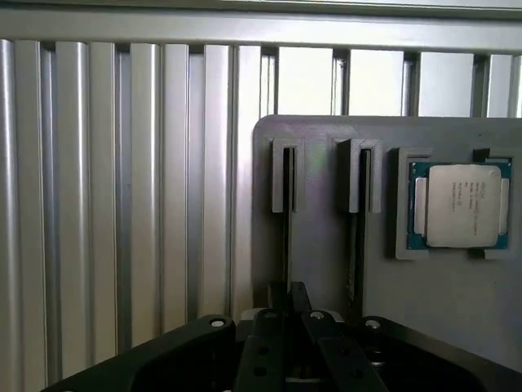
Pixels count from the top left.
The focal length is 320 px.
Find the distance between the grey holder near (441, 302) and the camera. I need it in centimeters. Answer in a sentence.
The grey holder near (441, 302) has a depth from the camera of 17.7 centimeters.
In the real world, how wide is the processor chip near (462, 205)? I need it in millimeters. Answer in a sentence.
Side to side, the width of the processor chip near (462, 205) is about 38 millimeters.
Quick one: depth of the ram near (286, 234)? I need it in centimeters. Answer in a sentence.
The distance between the lens and the ram near (286, 234) is 16.8 centimeters.
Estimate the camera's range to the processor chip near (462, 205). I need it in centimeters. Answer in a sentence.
The range from the camera to the processor chip near (462, 205) is 16.1 centimeters.
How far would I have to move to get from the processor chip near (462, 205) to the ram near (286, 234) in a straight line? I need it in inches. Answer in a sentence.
The vector from the processor chip near (462, 205) to the ram near (286, 234) has a length of 3.5 inches.
